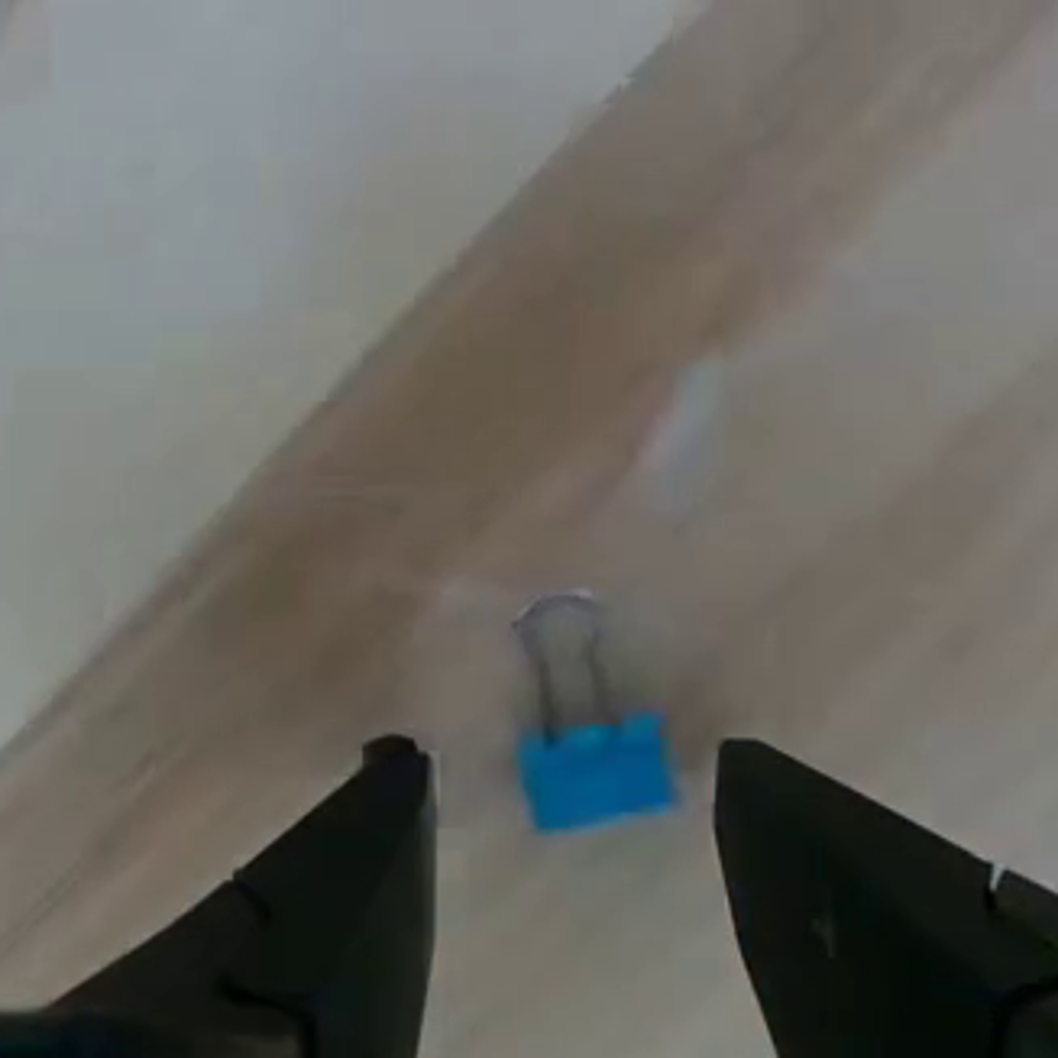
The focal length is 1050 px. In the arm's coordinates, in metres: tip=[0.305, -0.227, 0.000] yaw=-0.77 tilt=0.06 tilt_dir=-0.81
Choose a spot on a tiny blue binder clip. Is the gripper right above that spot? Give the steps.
Tiny blue binder clip: at (593, 778)
Spot straight below the gripper: (568, 764)
Error right in the image ≈ 0.003 m
Error up in the image ≈ -0.001 m
Image right, in the arm's axes = (cos(yaw), sin(yaw)) = (cos(-0.77), sin(-0.77)) = (0.718, -0.696)
Image up, in the arm's axes = (-sin(yaw), cos(yaw)) = (0.696, 0.718)
Move = error right × image right + error up × image up = 0.003 × (0.718, -0.696) + (-0.001) × (0.696, 0.718) = (0.001, -0.003) m
New position = tip + move = (0.305, -0.227) + (0.001, -0.003) = (0.306, -0.230) m
Distance to move = √(0.001² + (-0.003)²) = 0.003 m
Lined up (within 0.02 m)? 0.003 < 0.02, so yes
